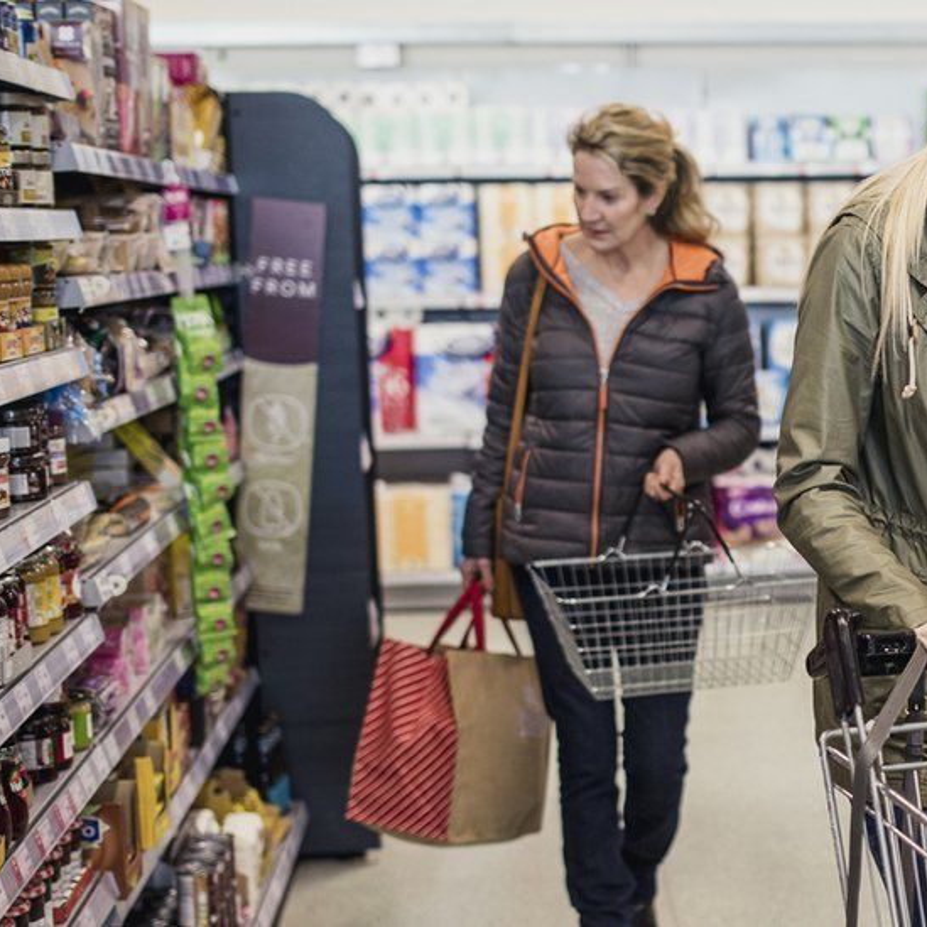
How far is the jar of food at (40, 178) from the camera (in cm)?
272.5
